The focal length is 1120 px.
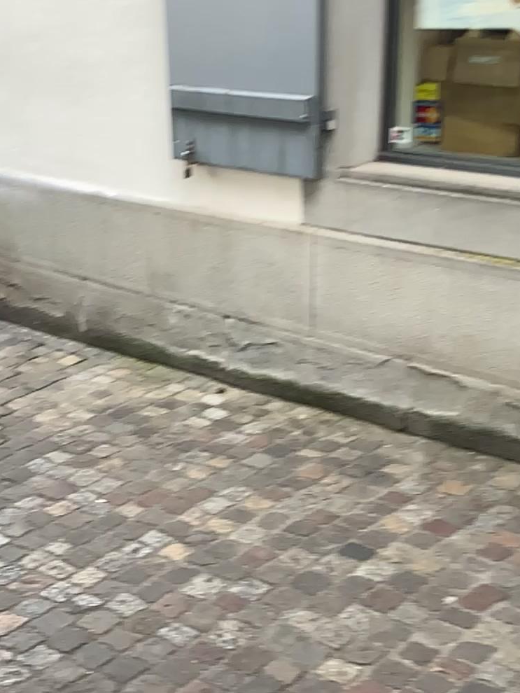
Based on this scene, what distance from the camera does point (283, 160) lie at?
12.8 ft

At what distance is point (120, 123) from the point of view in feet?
14.5

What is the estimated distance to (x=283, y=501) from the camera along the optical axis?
3.46 metres

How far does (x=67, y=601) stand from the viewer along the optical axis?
9.64ft

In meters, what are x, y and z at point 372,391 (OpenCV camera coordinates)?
(0.39, 0.16, 3.96)

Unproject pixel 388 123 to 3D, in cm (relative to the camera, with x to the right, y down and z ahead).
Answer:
(45, -78, 410)

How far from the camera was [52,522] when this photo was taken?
3.38 metres

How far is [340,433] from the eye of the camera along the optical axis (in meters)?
3.96

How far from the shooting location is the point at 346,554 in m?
3.13

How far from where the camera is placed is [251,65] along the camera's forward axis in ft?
12.6

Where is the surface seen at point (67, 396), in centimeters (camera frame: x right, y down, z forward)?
(-76, 20, 439)

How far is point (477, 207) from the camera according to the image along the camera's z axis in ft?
11.7

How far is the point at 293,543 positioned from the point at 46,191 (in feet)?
7.39

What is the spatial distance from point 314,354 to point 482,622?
1.49 m
